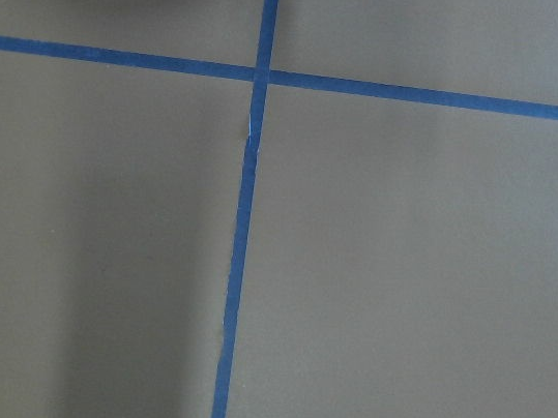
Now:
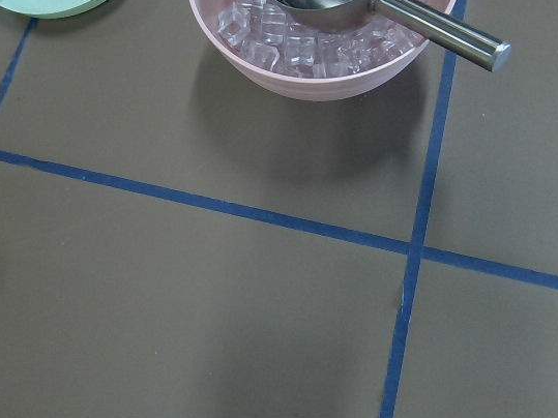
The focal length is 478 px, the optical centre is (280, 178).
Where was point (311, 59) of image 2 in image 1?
out of view
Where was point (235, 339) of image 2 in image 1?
[74, 193]
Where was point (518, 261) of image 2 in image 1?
[367, 75]
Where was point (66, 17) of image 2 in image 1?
out of view
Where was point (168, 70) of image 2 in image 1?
out of view
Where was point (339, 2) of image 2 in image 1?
out of view
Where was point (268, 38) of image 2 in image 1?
out of view
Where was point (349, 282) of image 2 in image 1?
[192, 118]
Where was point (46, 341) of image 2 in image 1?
out of view
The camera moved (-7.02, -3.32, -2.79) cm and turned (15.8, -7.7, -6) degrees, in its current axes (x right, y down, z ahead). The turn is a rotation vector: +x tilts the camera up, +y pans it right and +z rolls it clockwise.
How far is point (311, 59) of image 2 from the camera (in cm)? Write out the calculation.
Match in image 1: out of view, so can't triangulate
Depth by eye ≈ 37.4 cm
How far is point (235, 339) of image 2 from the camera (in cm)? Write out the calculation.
Match in image 1: (74, 193)
Lens distortion: small
Corrected for the turn = (74, 193) rotated by (-15.8, 7.7, 6) degrees = (133, 307)
Disparity in x = 133 − 235 = -102 px
Pixels from centre = 133 − 280 = -147 px
Depth = (focal length × move right − pixels from centre × move ahead) ÷ disparity = (478 × (-7.02) − (-147) × (-2.79)) ÷ (-102) = (-3355.56 − 410.13) ÷ (-102) = -3765.69 ÷ (-102) = 36.9 cm
